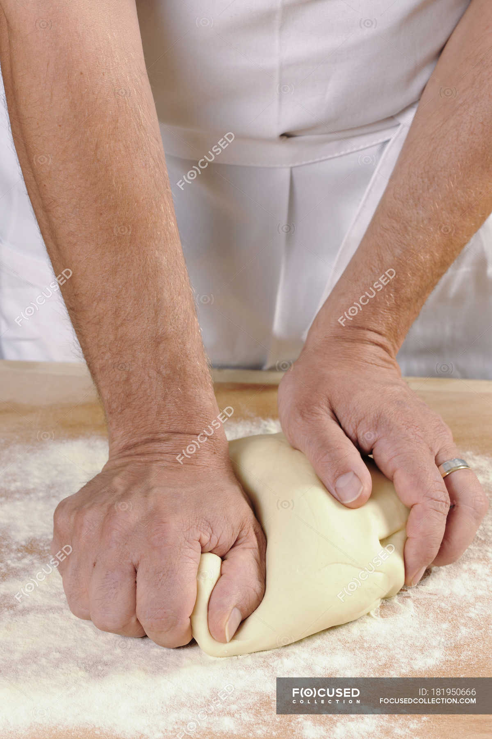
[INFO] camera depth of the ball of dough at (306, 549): 52.9 cm
